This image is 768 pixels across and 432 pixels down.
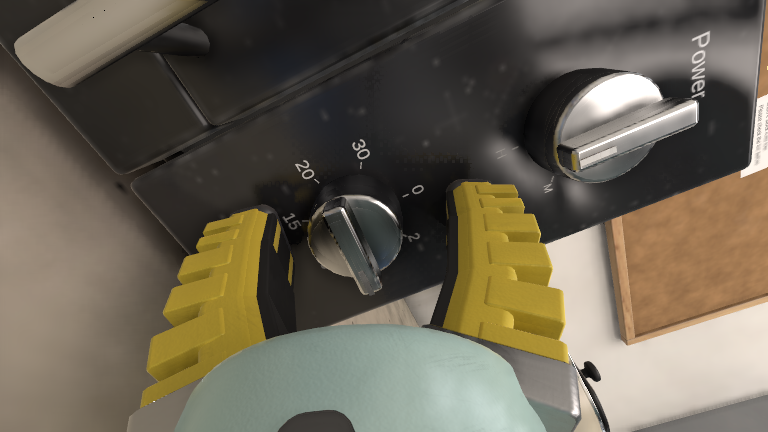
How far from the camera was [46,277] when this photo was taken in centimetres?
10.1

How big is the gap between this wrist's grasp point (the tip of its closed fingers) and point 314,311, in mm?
65

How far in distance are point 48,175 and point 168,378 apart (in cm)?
11.2

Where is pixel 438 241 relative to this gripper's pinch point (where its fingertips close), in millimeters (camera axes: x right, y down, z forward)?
(34, 4, 24)

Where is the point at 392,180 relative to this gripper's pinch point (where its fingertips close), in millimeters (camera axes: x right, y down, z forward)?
(11, -24, 11)

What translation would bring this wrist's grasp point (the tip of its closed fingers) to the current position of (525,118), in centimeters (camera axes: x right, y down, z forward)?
(6.4, -4.8, 0.1)

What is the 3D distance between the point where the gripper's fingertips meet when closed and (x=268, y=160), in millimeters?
52

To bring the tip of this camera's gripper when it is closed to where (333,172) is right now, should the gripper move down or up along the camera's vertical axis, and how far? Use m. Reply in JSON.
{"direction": "up", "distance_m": 0.027}

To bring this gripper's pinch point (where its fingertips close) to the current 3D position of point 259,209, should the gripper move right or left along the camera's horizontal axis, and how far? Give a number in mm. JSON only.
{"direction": "left", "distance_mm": 40}

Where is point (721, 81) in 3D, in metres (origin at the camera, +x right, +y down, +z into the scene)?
(0.132, -0.053, 0.116)

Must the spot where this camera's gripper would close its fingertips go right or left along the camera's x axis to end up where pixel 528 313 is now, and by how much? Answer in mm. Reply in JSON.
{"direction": "right", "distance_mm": 38}

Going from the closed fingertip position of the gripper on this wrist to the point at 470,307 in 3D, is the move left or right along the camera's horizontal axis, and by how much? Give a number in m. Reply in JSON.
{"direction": "right", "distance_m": 0.027}

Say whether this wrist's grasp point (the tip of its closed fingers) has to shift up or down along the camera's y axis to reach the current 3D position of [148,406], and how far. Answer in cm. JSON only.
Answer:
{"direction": "down", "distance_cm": 2.6}

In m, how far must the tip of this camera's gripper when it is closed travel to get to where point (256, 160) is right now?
0.055

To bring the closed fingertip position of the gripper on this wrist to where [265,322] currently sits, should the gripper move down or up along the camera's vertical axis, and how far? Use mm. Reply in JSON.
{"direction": "down", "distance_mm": 17}

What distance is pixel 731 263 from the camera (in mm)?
658

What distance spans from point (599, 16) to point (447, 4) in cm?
5.4

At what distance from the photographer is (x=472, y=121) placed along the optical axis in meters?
0.119

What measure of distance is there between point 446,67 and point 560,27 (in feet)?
0.138

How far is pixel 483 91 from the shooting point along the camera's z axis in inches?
4.50
